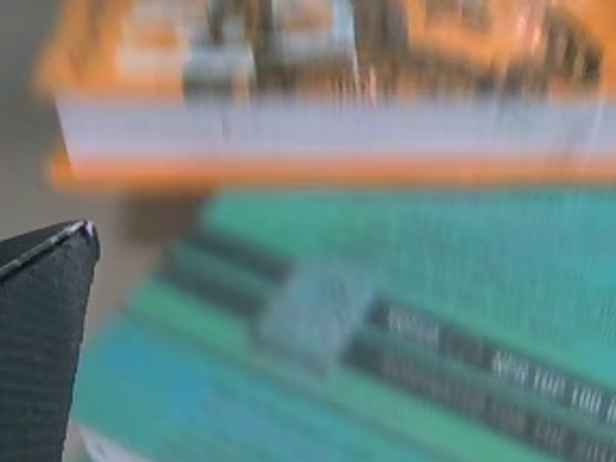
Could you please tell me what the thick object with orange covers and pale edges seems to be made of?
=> Paper and card
What's the distance from my viewpoint to the surface at 430,441? Use inches. Just the number.
=> 7.1
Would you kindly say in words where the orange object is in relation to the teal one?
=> The orange object appears to be resting on the teal one.
From the camera, how far is the surface at 180,287? Use inches. Just the number.
=> 8.1
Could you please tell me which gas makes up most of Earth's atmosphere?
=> Nitrogen
How far away from the viewer does the teal book at pixel 497,375 sit? Use inches. Just the number.
=> 7.5
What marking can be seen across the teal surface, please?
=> Dark diagonal bands with pale lettering
